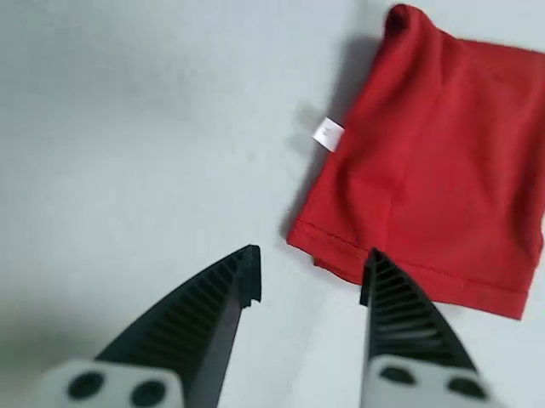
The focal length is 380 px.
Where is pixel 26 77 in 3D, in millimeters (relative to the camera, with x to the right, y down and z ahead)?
(-145, -73, 219)

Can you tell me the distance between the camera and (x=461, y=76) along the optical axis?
223mm

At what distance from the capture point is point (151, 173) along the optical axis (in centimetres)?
23.2

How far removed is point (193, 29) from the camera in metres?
0.228

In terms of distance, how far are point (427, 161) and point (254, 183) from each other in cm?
10.8

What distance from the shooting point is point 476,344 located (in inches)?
10.58

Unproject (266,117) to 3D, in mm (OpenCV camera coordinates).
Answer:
(-9, -54, 238)

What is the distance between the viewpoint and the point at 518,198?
9.84 inches

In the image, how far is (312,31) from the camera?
237 mm

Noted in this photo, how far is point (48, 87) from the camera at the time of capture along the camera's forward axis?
0.726ft

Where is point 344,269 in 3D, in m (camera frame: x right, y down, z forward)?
(0.039, 0.040, 0.235)

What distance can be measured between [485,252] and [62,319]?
266mm

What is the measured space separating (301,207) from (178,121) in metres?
0.092

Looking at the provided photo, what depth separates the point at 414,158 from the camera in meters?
0.232

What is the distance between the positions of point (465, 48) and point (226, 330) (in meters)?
0.218

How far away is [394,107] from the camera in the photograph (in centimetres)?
21.4

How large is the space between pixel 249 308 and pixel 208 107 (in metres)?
0.130

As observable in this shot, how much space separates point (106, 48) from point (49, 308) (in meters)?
0.159
